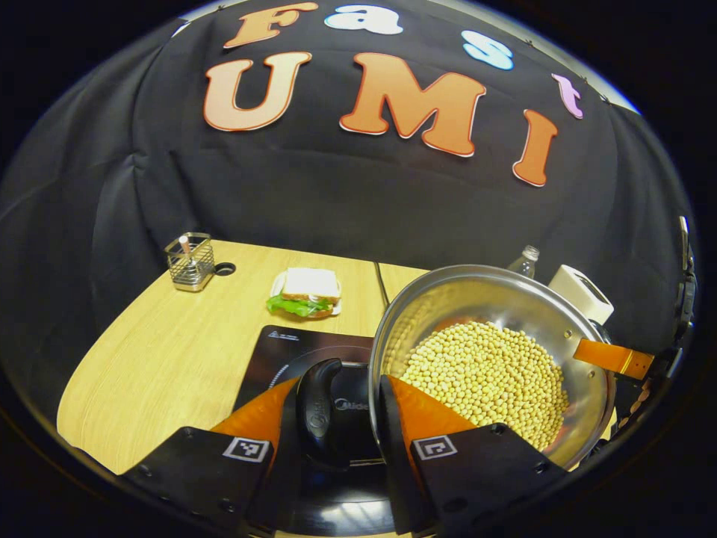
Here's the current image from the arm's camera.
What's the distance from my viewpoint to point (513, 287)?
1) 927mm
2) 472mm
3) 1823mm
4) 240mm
4
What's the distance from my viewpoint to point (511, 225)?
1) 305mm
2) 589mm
2
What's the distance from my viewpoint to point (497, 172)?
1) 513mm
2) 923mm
1
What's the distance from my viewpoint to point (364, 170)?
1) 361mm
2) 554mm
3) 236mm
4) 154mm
2
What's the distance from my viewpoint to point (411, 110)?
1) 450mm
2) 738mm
1
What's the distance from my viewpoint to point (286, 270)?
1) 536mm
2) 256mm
1
